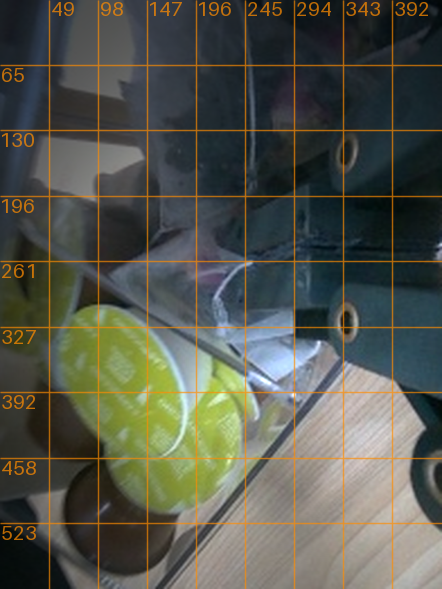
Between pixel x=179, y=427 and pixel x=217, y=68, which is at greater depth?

pixel x=179, y=427

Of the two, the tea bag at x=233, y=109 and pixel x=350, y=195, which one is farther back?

tea bag at x=233, y=109

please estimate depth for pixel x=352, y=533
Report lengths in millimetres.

211

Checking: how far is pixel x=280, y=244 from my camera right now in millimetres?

86

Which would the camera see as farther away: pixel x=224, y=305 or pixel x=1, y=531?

pixel x=1, y=531

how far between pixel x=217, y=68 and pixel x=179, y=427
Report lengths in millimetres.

98

